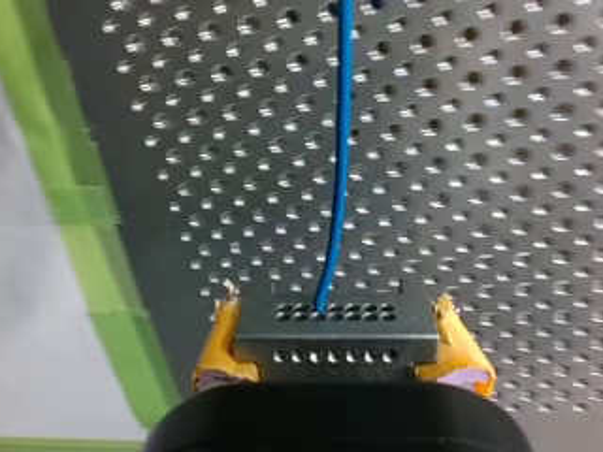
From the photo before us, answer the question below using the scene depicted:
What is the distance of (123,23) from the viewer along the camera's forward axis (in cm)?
28.7

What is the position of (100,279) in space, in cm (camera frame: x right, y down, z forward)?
(-12.9, 3.5, 37.2)

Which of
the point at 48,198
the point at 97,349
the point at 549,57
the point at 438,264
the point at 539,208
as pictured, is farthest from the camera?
the point at 97,349

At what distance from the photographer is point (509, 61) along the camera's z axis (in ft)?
0.848

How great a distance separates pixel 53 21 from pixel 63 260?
0.494 feet

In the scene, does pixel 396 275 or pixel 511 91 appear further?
pixel 396 275

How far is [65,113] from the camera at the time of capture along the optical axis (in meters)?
0.318

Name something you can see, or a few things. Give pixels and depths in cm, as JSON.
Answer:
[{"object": "grey connector", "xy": [330, 332], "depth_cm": 11.3}]

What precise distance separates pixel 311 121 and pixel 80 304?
0.694ft

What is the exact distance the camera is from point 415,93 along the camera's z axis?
0.274 meters

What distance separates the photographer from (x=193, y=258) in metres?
0.349

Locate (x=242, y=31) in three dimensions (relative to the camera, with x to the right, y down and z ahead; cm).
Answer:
(-2.8, -9.3, 27.7)

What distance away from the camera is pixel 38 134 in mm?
328

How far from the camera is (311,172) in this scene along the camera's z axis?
12.00 inches

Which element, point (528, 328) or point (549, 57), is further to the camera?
point (528, 328)

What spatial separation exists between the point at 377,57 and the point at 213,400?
22.1cm

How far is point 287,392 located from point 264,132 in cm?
22.9

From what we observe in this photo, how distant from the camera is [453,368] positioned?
0.366 ft
